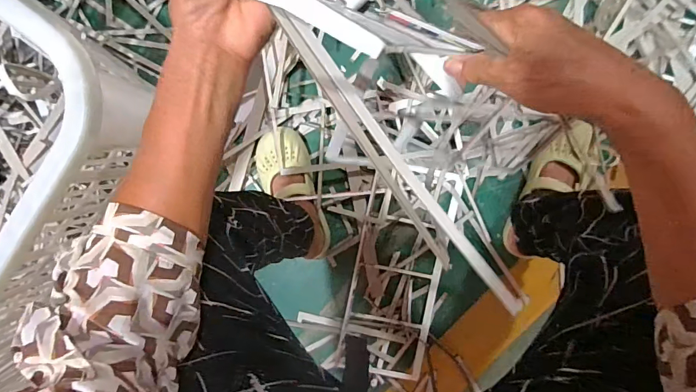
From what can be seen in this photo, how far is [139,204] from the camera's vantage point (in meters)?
0.260

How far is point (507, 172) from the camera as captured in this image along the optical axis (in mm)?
738

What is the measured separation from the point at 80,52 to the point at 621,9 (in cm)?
77.7

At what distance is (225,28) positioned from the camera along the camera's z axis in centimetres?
25.6

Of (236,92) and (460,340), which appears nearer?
(236,92)

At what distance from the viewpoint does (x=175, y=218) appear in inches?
10.58

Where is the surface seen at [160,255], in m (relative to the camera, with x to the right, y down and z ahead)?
(-0.125, 0.040, 0.261)

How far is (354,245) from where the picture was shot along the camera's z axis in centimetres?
76.6

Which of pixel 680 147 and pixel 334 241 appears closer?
pixel 680 147

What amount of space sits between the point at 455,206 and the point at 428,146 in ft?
0.399

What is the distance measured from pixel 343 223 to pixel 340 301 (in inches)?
6.02

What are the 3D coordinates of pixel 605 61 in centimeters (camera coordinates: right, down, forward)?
(15.1, -7.9, 24.2)

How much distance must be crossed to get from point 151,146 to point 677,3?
2.656 ft

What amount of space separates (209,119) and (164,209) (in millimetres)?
68

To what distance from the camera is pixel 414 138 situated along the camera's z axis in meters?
0.725

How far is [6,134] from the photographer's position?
64.6 centimetres

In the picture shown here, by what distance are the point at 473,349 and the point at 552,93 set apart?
651 millimetres

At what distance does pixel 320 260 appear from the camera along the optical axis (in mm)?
781

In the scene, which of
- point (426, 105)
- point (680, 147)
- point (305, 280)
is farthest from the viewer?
point (305, 280)

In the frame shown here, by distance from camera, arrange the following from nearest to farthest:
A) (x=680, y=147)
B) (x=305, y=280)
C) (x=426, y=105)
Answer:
1. (x=680, y=147)
2. (x=426, y=105)
3. (x=305, y=280)

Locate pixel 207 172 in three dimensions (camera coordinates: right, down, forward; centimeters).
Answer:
(-10.1, -1.7, 28.2)

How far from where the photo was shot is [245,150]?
0.759m

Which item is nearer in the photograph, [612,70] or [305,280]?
[612,70]
